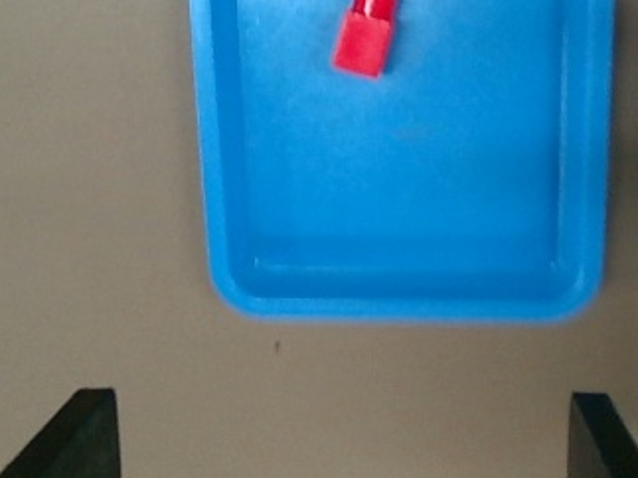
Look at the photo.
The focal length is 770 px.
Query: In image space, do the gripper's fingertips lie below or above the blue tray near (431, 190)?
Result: below
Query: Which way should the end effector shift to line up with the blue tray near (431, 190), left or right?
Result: right
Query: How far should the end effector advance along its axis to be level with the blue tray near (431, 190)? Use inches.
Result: approximately 14.5 in
